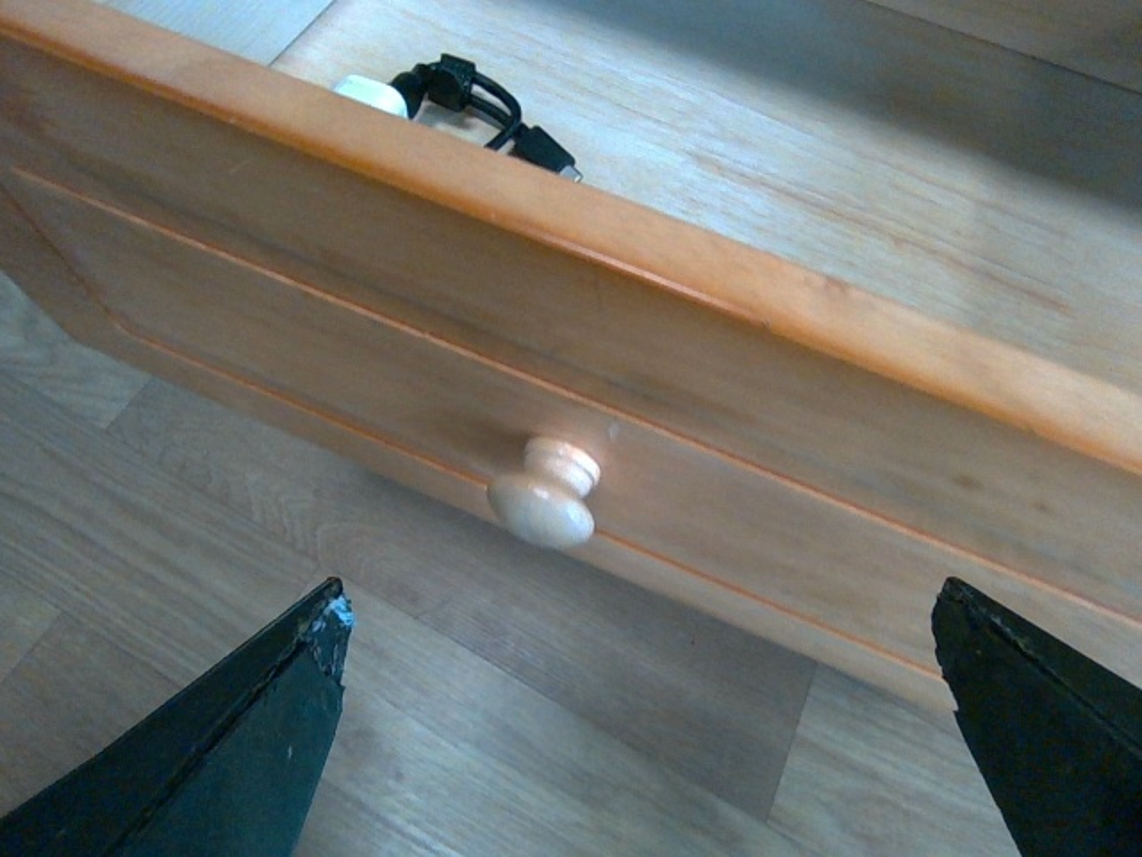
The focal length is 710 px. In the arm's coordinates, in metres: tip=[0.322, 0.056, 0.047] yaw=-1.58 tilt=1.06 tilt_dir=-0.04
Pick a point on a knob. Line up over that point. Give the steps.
Knob: pixel (537, 500)
Going straight down, the gripper lands at: (535, 798)
Error right in the image ≈ -0.012 m
Error up in the image ≈ 0.034 m
Image right, in the arm's axes = (cos(yaw), sin(yaw)) = (cos(-1.58), sin(-1.58)) = (-0.009, -1.000)
Image up, in the arm's axes = (-sin(yaw), cos(yaw)) = (1.000, -0.009)
Move = error right · image right + error up · image up = -0.012 · (-0.009, -1.000) + 0.034 · (1.000, -0.009) = (0.034, 0.012) m
Target = tip + move = (0.322, 0.056) + (0.034, 0.012) = (0.356, 0.068) m
Distance to move = √(0.034² + 0.012²) = 0.036 m
Lined up already (within 0.02 m)? 0.036 ≥ 0.02, so no
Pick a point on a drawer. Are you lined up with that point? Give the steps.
Drawer: pixel (807, 570)
Going straight down, the gripper lands at: (535, 798)
Error right in the image ≈ 0.051 m
Error up in the image ≈ 0.026 m
Image right, in the arm's axes = (cos(yaw), sin(yaw)) = (cos(-1.58), sin(-1.58)) = (-0.009, -1.000)
Image up, in the arm's axes = (-sin(yaw), cos(yaw)) = (1.000, -0.009)
Move = error right · image right + error up · image up = 0.051 · (-0.009, -1.000) + 0.026 · (1.000, -0.009) = (0.026, -0.051) m
Target = tip + move = (0.322, 0.056) + (0.026, -0.051) = (0.348, 0.005) m
Distance to move = √(0.026² + (-0.051)²) = 0.057 m
Lined up (within 0.02 m)? 0.057 ≥ 0.02, so no
